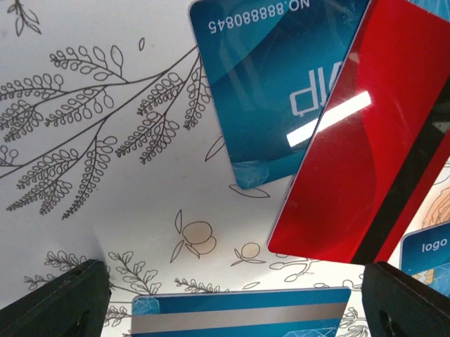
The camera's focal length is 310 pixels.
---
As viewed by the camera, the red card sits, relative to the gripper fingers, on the right.
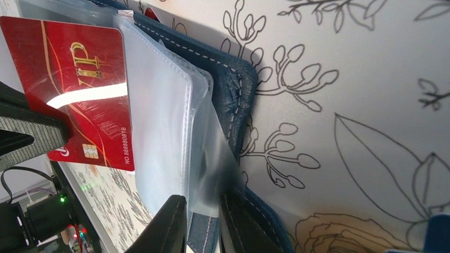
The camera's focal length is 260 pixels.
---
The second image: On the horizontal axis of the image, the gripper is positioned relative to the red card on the right.
